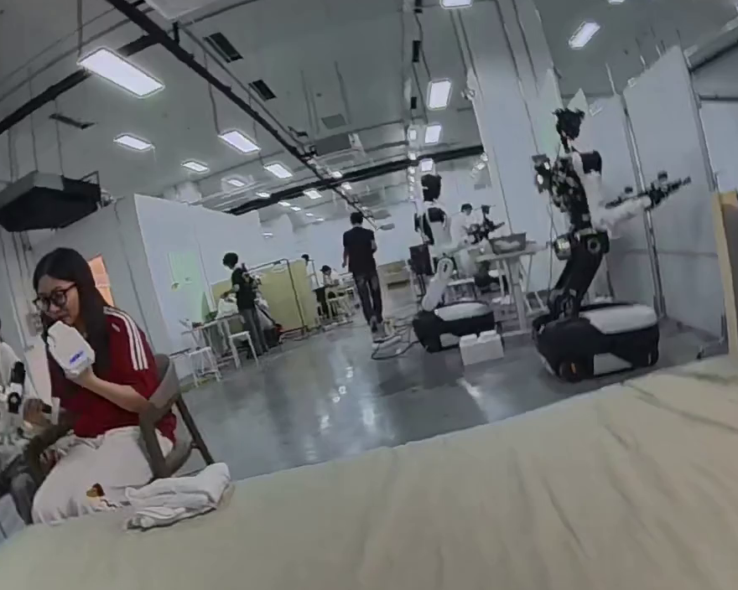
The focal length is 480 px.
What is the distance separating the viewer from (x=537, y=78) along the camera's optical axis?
5617mm

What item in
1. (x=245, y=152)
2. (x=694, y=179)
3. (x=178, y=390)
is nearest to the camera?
(x=178, y=390)

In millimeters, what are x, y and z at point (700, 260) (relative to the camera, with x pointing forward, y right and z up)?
(2398, 1945, 302)

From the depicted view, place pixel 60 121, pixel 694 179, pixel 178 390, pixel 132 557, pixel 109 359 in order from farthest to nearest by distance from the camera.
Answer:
1. pixel 60 121
2. pixel 694 179
3. pixel 178 390
4. pixel 109 359
5. pixel 132 557

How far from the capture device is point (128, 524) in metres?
0.847

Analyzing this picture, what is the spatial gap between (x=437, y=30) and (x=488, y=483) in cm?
711.9

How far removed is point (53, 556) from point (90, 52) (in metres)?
4.284

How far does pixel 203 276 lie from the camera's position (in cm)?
729.3

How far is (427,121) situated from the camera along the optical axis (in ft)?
24.585

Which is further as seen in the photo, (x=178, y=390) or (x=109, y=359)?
(x=178, y=390)

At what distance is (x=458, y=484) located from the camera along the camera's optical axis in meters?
0.689

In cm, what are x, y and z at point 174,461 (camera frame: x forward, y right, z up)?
(143.6, -66.0, -51.7)

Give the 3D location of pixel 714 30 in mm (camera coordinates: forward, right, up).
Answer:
(5859, 5349, 4812)

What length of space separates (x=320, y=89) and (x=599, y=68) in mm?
4546

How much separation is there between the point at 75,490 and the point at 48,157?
7124 millimetres

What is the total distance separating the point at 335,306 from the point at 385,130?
3.057 metres

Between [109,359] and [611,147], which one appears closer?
[109,359]

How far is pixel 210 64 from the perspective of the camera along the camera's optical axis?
19.013 ft

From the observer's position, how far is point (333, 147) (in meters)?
7.957

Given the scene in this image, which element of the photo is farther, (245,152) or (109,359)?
(245,152)

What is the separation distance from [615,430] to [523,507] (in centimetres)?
26.6

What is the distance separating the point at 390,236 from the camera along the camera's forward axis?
7.462 metres

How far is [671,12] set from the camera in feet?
19.829
